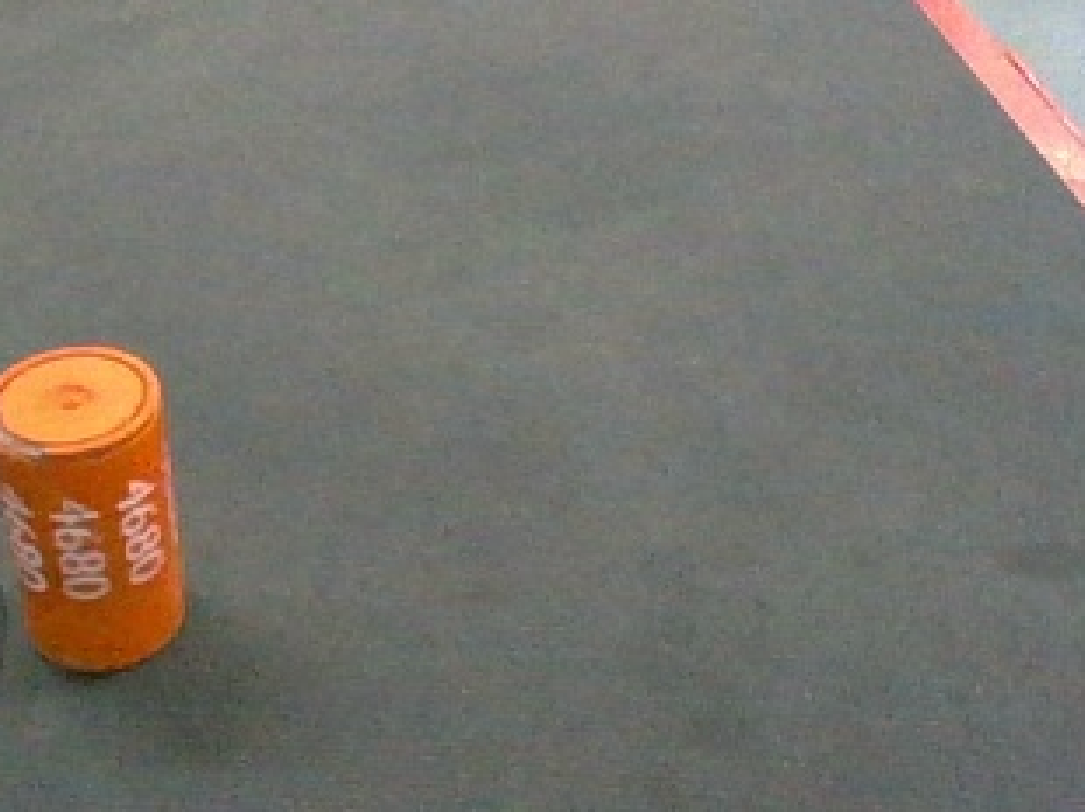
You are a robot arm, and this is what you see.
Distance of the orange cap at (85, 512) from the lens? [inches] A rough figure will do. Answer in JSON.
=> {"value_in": 14}
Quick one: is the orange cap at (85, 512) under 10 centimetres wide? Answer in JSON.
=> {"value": true}
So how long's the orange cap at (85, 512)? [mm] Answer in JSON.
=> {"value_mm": 91}
